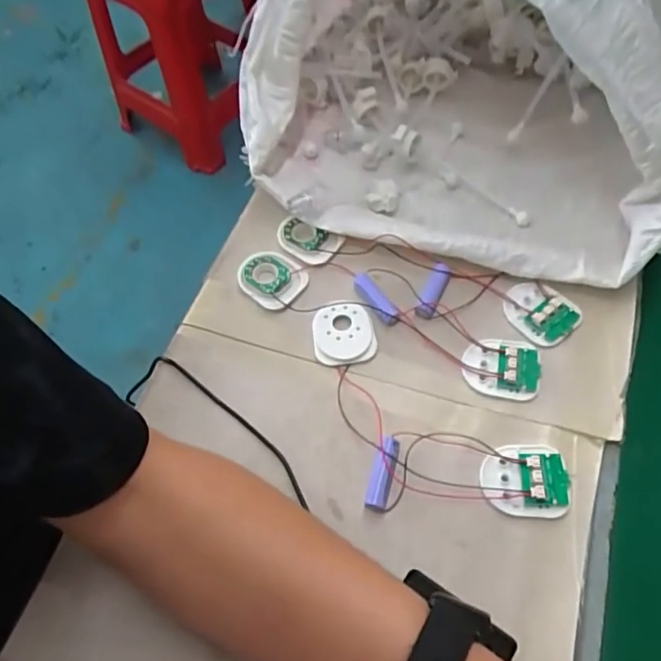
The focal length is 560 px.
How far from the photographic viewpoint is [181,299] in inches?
60.21

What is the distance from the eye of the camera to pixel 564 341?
434 mm

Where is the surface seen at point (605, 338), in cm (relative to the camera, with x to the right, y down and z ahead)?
(21.3, 0.6, 42.8)

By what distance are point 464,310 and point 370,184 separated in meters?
0.148

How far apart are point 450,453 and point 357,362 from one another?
3.99 inches

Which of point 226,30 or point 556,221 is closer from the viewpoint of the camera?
point 556,221

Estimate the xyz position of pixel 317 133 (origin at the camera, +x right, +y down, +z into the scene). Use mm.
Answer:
(-13, -200, 571)

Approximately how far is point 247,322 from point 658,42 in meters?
0.358

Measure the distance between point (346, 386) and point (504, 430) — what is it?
121 millimetres

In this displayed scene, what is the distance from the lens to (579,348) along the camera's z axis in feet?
1.411

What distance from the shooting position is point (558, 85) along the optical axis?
1.812ft

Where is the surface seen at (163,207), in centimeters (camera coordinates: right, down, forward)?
(-52.2, -38.6, 177.4)

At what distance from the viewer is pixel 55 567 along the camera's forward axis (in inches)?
14.49

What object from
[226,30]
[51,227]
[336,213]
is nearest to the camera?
[336,213]

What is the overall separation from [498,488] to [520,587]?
2.40 inches

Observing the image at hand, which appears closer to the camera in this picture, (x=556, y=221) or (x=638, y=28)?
(x=638, y=28)

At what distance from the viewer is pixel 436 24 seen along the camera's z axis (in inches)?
23.05

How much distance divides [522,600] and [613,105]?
12.85 inches

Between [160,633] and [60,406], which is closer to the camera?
[60,406]

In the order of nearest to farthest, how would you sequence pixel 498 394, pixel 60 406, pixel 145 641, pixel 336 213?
pixel 60 406, pixel 145 641, pixel 498 394, pixel 336 213

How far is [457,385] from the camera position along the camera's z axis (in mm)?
422

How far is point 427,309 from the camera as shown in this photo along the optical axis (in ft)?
1.457

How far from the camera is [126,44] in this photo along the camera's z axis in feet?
5.559
